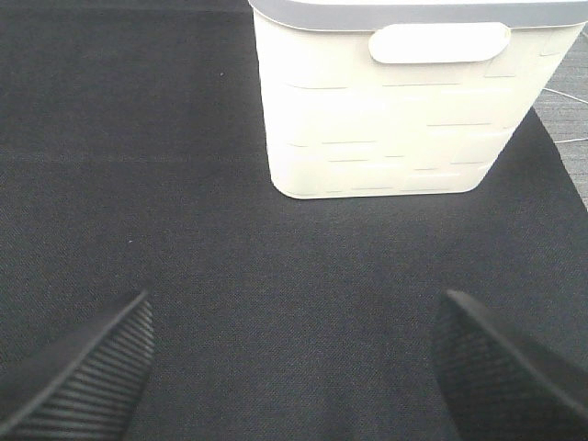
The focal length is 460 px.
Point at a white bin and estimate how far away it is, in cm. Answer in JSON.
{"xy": [404, 101], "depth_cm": 33.1}
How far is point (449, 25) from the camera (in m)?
0.280
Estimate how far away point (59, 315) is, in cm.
35.4
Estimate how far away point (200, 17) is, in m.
0.622
